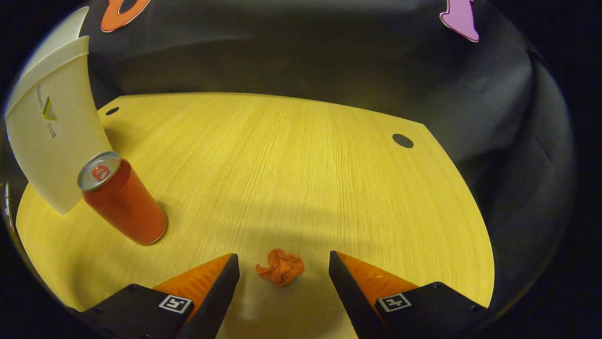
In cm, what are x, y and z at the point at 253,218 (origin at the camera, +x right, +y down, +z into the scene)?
(-5.5, 6.5, 21.5)

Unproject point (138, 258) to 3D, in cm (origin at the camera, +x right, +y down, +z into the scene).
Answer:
(-18.6, 11.8, 14.0)

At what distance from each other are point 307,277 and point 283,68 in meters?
0.46

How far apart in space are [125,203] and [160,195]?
115 millimetres

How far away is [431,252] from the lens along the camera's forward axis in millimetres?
198

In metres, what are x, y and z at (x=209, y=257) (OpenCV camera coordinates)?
(-0.095, 0.106, 0.168)

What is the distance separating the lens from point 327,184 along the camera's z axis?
271 mm

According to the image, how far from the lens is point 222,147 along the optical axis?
30.2cm

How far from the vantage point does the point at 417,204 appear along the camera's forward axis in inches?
10.35

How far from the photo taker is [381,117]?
47.6cm

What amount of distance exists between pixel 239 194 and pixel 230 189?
16 mm

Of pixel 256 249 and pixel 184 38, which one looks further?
pixel 184 38

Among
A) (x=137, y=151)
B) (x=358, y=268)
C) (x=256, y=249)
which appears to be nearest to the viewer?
(x=358, y=268)

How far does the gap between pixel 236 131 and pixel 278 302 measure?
0.32m

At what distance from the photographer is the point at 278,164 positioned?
289 mm

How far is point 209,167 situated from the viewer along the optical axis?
264mm

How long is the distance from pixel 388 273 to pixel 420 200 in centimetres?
21.8

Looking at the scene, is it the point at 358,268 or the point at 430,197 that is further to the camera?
the point at 430,197

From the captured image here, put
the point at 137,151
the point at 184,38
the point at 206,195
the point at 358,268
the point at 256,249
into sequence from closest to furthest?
the point at 358,268, the point at 256,249, the point at 206,195, the point at 137,151, the point at 184,38

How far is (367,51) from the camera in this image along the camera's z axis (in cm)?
34.3

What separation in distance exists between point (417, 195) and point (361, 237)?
0.14 meters

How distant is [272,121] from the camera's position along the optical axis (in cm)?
37.9

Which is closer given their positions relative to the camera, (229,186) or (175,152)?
(229,186)
